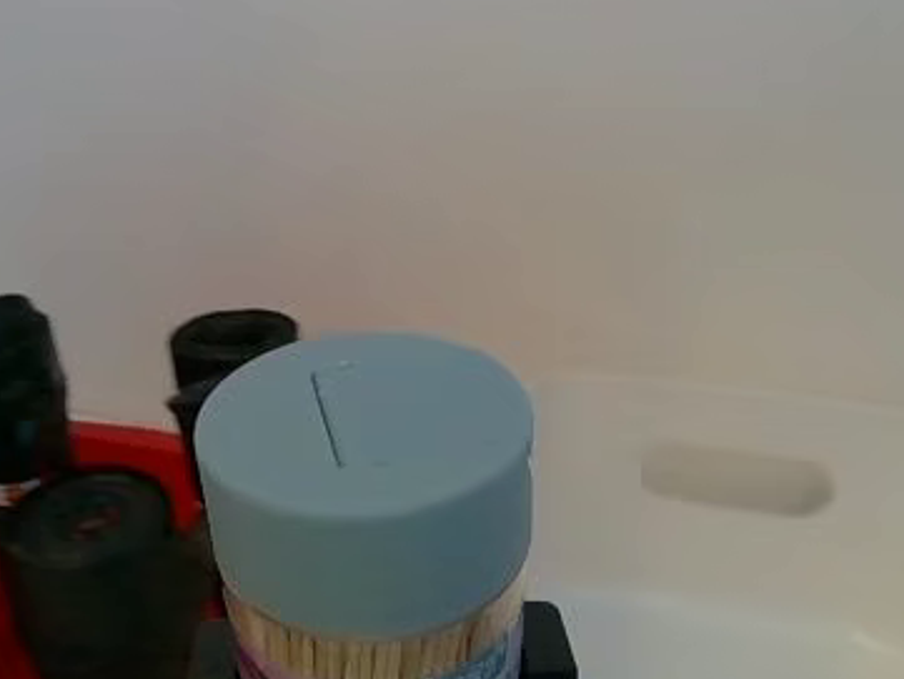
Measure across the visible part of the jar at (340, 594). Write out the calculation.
Real span ≈ 4.0 cm
Edge pixels: (227, 605), (519, 579)
Span in the image = √((519 − 227)² + (605 − 579)²) = 293 px
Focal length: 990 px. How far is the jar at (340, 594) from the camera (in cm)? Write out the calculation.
Depth = focal length × real span / span in the image = 990 × 4.0 / 293 = 13.5 cm
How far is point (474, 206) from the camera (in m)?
0.465
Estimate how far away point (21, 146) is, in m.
0.526
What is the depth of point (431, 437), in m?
0.128
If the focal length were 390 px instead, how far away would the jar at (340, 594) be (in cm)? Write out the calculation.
Depth = focal length × real span / span in the image = 390 × 4.0 / 293 = 5.3 cm
